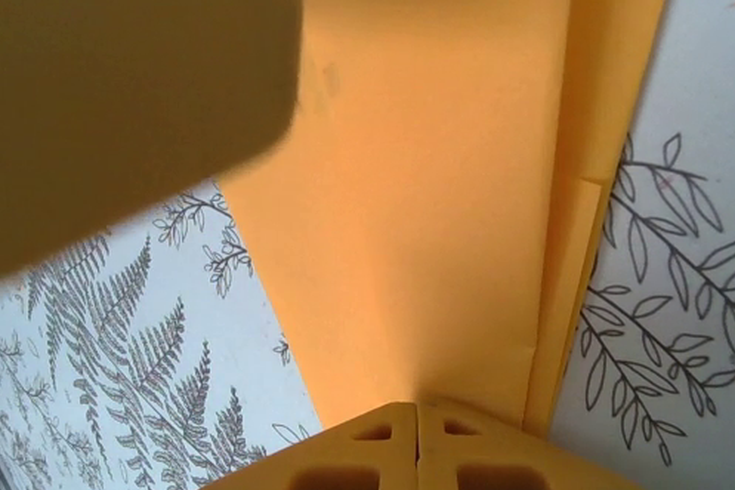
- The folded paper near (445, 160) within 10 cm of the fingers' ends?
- yes
